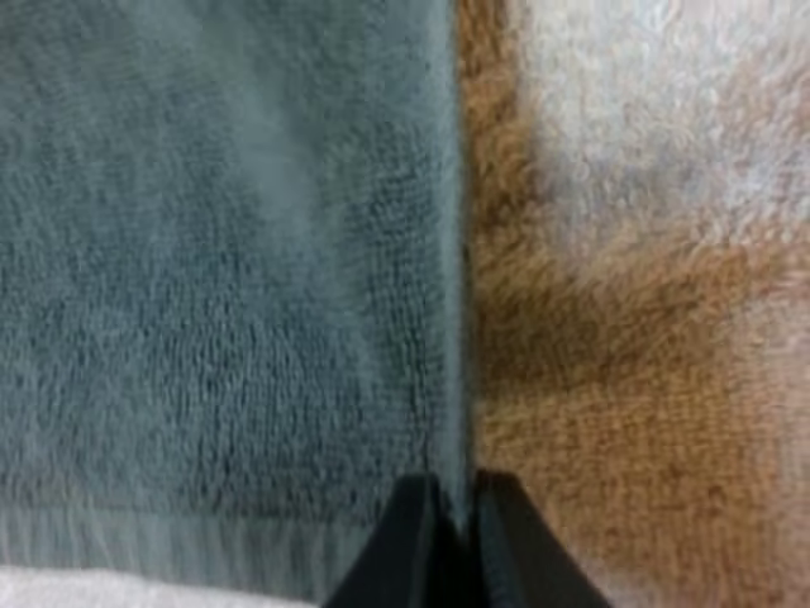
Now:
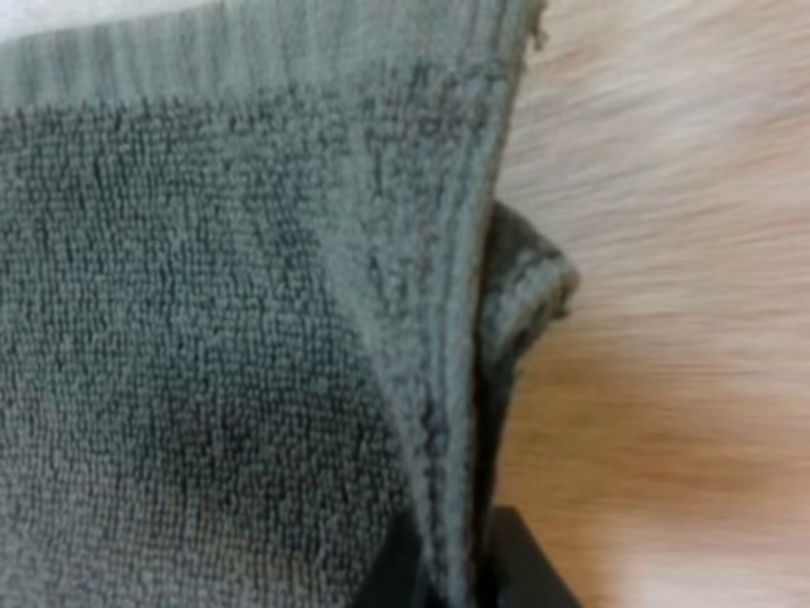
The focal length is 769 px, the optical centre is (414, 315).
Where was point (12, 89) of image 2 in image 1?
out of view
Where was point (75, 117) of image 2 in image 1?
out of view
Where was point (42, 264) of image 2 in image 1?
out of view
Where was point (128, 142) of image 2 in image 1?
out of view
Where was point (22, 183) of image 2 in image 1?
out of view
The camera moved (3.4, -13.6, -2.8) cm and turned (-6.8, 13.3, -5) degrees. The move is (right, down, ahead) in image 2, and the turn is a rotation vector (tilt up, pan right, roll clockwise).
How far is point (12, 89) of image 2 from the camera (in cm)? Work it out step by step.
Same point in image 1: out of view, so can't triangulate
Depth by eye ≈ 16.0 cm
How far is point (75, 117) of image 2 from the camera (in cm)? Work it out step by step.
Same point in image 1: out of view, so can't triangulate
Depth by eye ≈ 15.7 cm
